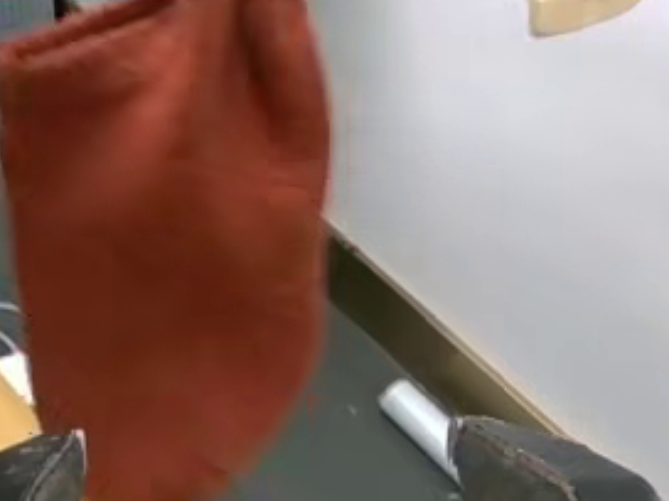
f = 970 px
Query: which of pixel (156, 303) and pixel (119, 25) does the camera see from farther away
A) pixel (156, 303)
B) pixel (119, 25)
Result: A)
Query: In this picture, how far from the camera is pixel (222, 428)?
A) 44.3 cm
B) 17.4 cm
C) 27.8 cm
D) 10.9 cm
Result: C)
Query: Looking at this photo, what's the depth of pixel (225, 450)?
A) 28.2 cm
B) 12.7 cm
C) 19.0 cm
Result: A)
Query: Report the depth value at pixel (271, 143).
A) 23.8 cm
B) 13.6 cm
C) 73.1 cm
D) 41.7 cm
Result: A)
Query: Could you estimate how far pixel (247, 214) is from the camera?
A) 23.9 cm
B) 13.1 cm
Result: A)
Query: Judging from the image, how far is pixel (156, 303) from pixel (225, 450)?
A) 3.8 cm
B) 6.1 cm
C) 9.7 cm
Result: B)
